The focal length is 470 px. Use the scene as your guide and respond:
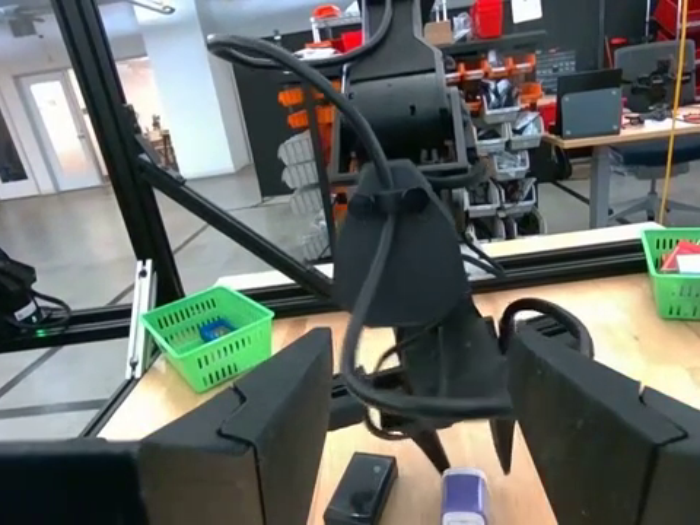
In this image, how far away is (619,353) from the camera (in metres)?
0.446

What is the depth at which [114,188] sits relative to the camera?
60.1 cm

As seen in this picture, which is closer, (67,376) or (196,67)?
(67,376)

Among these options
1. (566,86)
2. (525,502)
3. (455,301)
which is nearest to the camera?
(455,301)

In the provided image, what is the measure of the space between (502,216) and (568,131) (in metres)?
0.465

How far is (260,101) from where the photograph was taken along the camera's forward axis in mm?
4363

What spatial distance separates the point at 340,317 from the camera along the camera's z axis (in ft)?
2.019

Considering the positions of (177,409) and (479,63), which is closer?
(177,409)

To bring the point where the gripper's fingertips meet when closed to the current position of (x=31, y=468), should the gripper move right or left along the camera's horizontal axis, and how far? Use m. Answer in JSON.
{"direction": "left", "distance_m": 0.040}

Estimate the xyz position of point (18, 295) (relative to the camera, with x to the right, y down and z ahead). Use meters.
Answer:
(-0.460, 0.046, 0.673)

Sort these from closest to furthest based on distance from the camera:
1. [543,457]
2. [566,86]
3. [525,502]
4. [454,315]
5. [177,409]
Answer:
[543,457] → [454,315] → [525,502] → [177,409] → [566,86]

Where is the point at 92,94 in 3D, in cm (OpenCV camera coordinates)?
(-30.1, -19.8, 56.7)

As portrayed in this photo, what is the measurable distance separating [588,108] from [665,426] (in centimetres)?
221.9

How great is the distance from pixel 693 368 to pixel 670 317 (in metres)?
0.091

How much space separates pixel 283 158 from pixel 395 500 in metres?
2.647

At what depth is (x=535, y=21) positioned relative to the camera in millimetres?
4355

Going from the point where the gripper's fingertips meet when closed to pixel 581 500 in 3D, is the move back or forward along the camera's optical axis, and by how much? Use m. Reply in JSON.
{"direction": "back", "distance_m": 0.035}

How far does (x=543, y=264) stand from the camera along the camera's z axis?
62.9cm

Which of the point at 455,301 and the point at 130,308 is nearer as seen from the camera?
the point at 455,301

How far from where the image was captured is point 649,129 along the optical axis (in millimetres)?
1945

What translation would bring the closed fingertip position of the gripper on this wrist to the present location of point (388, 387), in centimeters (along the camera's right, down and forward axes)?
(0.9, 6.0, 18.9)

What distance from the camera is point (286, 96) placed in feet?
8.608

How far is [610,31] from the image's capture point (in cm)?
432.5

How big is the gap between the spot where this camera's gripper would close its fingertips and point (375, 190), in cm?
11.1

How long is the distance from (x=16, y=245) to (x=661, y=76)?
4863 mm

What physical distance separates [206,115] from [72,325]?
15.720 feet

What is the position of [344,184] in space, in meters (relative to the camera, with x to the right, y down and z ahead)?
(-0.002, -0.043, 0.263)
